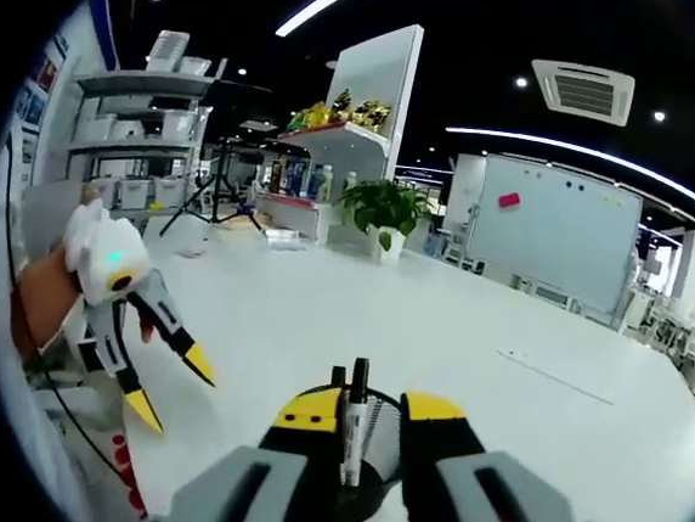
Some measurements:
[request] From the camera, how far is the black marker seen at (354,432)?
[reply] 14.7 cm
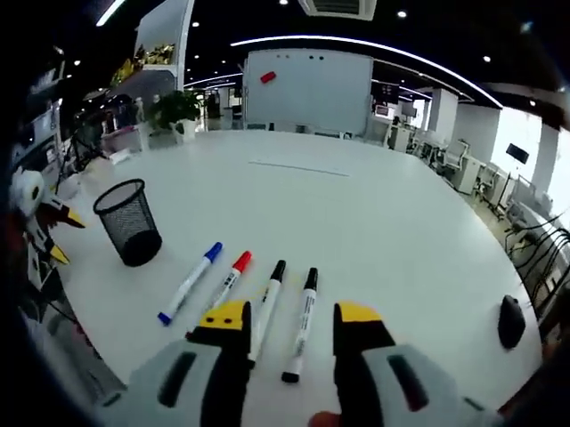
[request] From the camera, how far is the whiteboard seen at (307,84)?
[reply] 105.4 cm
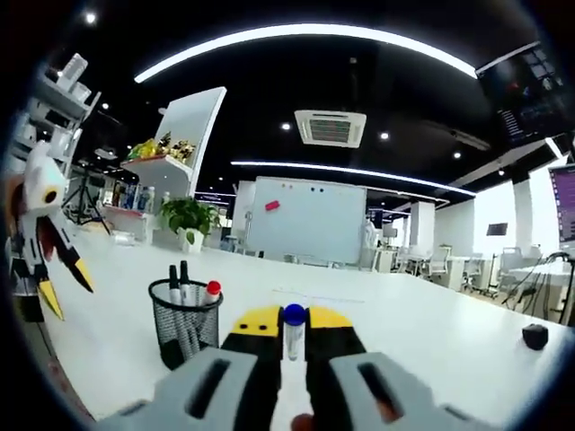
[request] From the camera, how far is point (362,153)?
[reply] 361.9 cm
